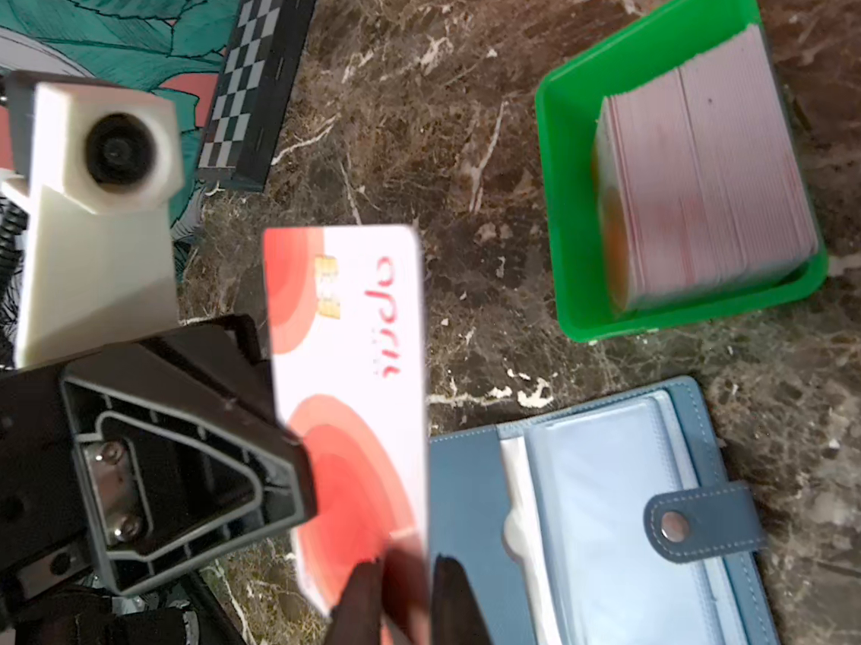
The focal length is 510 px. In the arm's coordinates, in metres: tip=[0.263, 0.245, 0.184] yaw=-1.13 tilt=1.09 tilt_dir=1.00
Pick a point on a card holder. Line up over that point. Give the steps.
Card holder: at (555, 491)
Going straight down, the gripper lands at: (667, 553)
Gap right in the picture ≈ -0.060 m
Gap up in the picture ≈ 0.022 m
Picture right, in the arm's axes = (cos(yaw), sin(yaw)) = (cos(-1.13), sin(-1.13)) = (0.427, -0.904)
Picture up, in the arm's axes = (-sin(yaw), cos(yaw)) = (0.904, 0.427)
Move = gap right × picture right + gap up × picture up = -0.060 × (0.427, -0.904) + 0.022 × (0.904, 0.427) = (-0.006, 0.064) m
Goal = tip + move = (0.263, 0.245) + (-0.006, 0.064) = (0.257, 0.309) m
Distance to move = √((-0.006)² + 0.064²) = 0.064 m
Lined up already (within 0.02 m)? 0.064 ≥ 0.02, so no
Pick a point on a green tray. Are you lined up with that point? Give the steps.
Green tray: at (713, 13)
Going straight down, the gripper lands at: (667, 553)
Gap right in the picture ≈ 0.055 m
Gap up in the picture ≈ 0.196 m
Picture right, in the arm's axes = (cos(yaw), sin(yaw)) = (cos(-1.13), sin(-1.13)) = (0.427, -0.904)
Picture up, in the arm's axes = (-sin(yaw), cos(yaw)) = (0.904, 0.427)
Move = gap right × picture right + gap up × picture up = 0.055 × (0.427, -0.904) + 0.196 × (0.904, 0.427) = (0.201, 0.034) m
Goal = tip + move = (0.263, 0.245) + (0.201, 0.034) = (0.464, 0.279) m
Distance to move = √(0.201² + 0.034²) = 0.204 m
Lined up (within 0.02 m)? 0.204 ≥ 0.02, so no
